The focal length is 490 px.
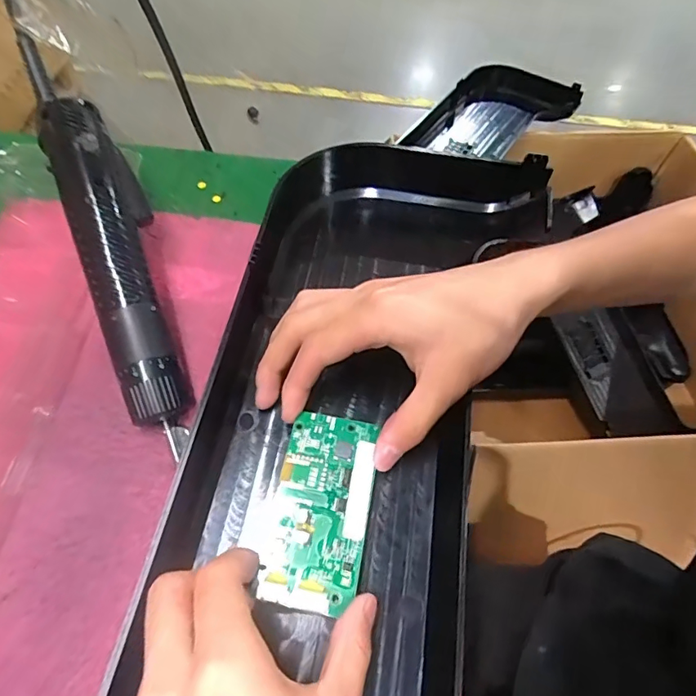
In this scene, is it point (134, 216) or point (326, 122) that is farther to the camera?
point (326, 122)

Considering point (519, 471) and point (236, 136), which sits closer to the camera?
point (519, 471)

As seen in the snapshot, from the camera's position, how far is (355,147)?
13.72 inches

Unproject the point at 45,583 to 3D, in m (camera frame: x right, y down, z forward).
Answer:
(-0.148, 0.115, 0.239)

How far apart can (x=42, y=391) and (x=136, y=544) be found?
11.1 centimetres

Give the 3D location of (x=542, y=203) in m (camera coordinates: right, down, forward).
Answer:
(0.138, -0.102, 0.348)

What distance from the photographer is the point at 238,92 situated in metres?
1.703

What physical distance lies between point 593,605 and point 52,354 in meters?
0.431

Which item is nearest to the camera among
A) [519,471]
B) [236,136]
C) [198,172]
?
[198,172]

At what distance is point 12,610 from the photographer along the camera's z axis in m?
0.233

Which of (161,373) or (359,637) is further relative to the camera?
(161,373)

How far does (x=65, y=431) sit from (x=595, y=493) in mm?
532

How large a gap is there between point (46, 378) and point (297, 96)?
166.9 centimetres

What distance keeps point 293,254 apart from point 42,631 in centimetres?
25.3

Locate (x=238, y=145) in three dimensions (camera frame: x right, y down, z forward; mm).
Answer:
(-375, -694, 1687)

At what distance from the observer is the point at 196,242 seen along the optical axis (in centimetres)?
35.3

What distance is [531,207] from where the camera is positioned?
0.356 meters

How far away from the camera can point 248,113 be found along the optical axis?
1.673 m

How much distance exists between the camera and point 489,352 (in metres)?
0.250

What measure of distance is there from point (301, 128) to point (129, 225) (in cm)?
157.3

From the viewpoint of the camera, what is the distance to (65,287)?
1.083ft

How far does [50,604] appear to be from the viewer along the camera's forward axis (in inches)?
9.24

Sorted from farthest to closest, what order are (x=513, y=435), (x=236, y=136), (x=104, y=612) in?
(x=236, y=136)
(x=513, y=435)
(x=104, y=612)
